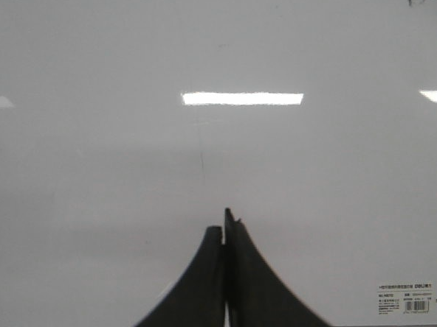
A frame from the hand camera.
Less than 0.1m between the lens and the small printed label at (406, 296)? (yes/no)
No.
Depth estimate for the spot at pixel (367, 207), please. No need to be exact. Reply in plain English.
About 0.32m from the camera.
distance camera the spot at pixel (243, 91)
No need to be exact. Reply in plain English.
Estimated at 0.30m.
